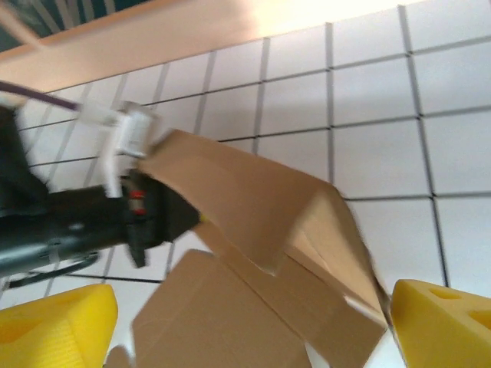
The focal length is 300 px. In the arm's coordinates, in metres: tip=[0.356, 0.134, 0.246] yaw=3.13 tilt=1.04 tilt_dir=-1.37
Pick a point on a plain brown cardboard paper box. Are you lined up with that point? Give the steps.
Plain brown cardboard paper box: pixel (244, 304)
Going straight down, the gripper lands at: (339, 343)
Gap right in the picture ≈ -0.084 m
Gap up in the picture ≈ 0.037 m
Picture right, in the arm's axes = (cos(yaw), sin(yaw)) = (cos(3.13), sin(3.13)) = (-1.000, 0.012)
Picture up, in the arm's axes = (-sin(yaw), cos(yaw)) = (-0.012, -1.000)
Move = gap right · picture right + gap up · picture up = -0.084 · (-1.000, 0.012) + 0.037 · (-0.012, -1.000) = (0.084, -0.038) m
Target = tip + move = (0.356, 0.134) + (0.084, -0.038) = (0.440, 0.096) m
Length of the move = √(0.084² + (-0.038)²) = 0.092 m
Lined up (within 0.02 m)? 0.092 ≥ 0.02, so no
